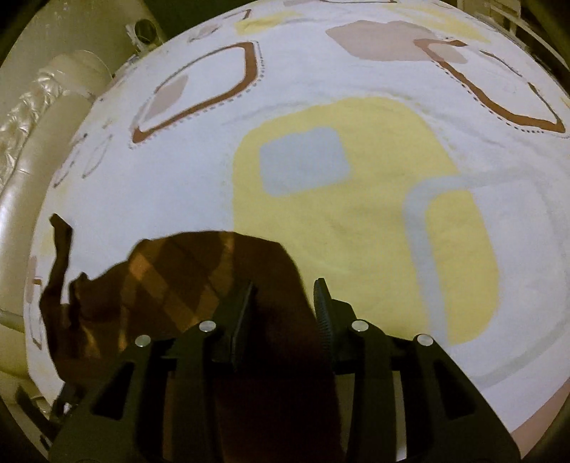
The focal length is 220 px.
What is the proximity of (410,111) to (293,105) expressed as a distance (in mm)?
112

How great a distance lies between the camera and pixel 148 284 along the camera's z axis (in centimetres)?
14.6

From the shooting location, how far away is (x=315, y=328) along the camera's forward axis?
10.8cm

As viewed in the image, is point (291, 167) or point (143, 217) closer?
point (291, 167)

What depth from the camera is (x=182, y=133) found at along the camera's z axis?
0.769 feet

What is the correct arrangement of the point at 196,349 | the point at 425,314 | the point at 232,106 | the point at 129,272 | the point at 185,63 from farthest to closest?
the point at 185,63
the point at 232,106
the point at 129,272
the point at 425,314
the point at 196,349

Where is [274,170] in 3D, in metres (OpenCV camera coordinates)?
(-0.007, -0.045, 0.166)

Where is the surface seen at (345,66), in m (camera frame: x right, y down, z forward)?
(0.072, -0.191, 0.200)

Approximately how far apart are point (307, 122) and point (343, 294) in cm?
14.3

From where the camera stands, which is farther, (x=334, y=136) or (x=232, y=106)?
(x=232, y=106)

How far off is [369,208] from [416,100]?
13.2cm

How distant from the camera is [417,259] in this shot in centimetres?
11.2

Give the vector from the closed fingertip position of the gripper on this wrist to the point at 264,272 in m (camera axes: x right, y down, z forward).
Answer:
(-0.013, -0.010, 0.003)

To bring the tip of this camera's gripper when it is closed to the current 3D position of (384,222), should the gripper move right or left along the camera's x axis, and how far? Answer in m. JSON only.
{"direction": "right", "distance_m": 0.061}

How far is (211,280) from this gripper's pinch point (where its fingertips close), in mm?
50

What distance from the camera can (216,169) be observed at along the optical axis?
18.7cm

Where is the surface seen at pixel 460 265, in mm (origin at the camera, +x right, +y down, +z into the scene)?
(109, 23, 101)

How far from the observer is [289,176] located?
0.16 m

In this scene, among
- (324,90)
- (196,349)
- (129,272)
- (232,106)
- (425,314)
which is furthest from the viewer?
(232,106)

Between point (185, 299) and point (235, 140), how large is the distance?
147 millimetres

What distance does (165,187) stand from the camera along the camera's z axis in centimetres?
20.5

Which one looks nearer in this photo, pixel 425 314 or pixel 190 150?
pixel 425 314

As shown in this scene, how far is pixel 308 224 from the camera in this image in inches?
5.57

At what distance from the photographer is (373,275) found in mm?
118

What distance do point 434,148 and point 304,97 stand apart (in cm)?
13.3

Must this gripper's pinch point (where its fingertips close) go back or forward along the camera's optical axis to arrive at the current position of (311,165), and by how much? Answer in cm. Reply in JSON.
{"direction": "forward", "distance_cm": 2.8}

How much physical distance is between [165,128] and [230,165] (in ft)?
0.55
